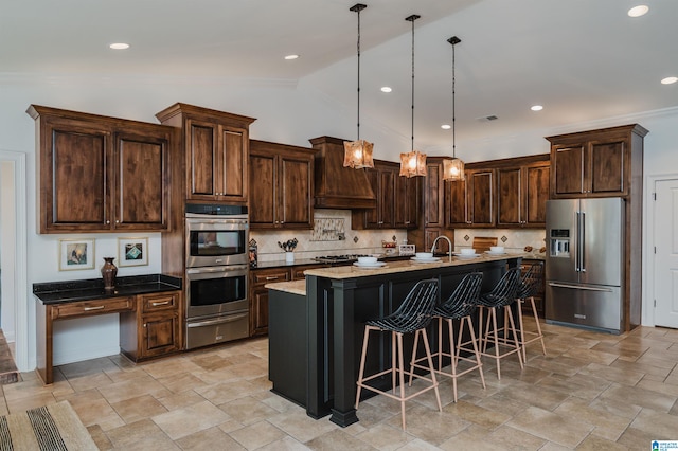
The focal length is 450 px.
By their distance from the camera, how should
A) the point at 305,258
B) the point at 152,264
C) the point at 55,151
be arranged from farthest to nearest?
the point at 305,258 > the point at 152,264 > the point at 55,151

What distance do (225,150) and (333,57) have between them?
171 centimetres

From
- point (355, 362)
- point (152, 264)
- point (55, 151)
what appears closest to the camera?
point (355, 362)

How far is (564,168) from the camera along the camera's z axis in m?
6.30

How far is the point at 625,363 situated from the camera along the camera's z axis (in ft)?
15.2

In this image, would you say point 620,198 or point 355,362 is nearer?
point 355,362

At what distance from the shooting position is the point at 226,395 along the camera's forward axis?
378cm

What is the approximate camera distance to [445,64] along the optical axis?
5.29 m

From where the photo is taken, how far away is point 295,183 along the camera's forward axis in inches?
243

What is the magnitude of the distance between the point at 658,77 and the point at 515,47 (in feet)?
6.11

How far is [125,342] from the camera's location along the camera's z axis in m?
4.82

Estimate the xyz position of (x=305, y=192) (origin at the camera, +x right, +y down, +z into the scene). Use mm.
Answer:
(-471, -471, 6297)

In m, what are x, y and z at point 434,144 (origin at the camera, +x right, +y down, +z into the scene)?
(1.86, -1.57, 8.66)

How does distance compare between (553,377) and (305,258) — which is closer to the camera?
(553,377)

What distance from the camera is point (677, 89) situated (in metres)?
5.39

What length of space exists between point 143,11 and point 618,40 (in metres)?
4.34

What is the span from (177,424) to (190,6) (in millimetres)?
3116

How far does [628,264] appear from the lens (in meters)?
5.91

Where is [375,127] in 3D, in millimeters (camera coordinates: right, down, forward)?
(641, -1719, 7824)

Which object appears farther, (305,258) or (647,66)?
(305,258)

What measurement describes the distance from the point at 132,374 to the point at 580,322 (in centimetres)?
560

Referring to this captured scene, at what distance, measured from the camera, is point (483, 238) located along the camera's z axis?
8055mm

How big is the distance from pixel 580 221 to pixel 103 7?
19.4 feet
